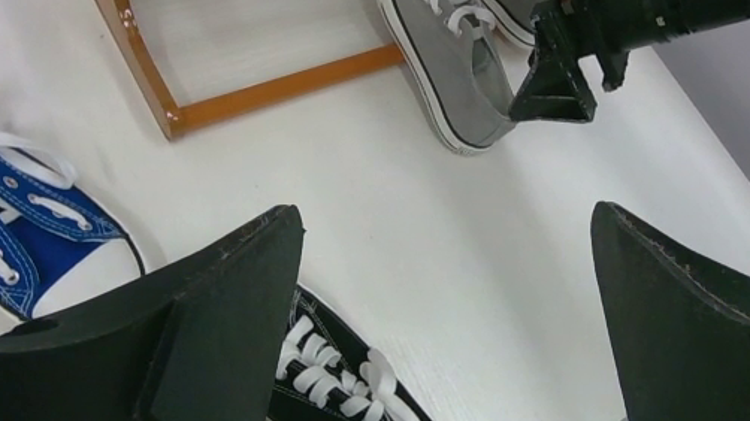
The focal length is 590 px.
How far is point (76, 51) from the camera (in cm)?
49.1
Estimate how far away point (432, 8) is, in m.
0.57
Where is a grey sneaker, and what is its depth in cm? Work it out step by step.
Position in the image: (441, 24)
Opposite edges: (406, 58), (495, 18)
Size in the image = √((495 − 406)² + (58 − 18)²) = 98 px
True size ≈ 10.0 cm
Depth = focal length × true size / size in the image = 590 × 10.0 / 98 = 60.2 cm
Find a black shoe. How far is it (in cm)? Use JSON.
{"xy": [338, 396], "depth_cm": 36.8}
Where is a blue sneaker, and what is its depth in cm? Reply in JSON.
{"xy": [39, 248], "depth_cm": 36.9}
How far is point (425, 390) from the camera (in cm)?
45.8
